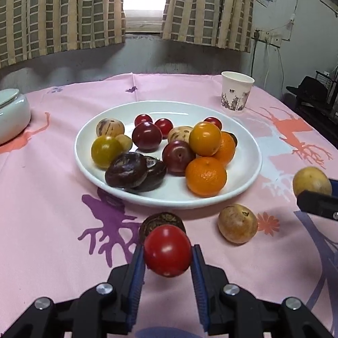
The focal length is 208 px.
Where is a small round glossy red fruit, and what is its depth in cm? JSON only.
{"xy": [167, 251], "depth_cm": 10.7}
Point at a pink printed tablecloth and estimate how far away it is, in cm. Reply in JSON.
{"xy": [32, 219], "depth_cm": 19.5}
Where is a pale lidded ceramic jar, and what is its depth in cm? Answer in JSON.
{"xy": [0, 117], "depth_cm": 26.7}
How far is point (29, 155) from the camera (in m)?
0.270
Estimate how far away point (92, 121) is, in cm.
29.0
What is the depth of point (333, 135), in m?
0.822
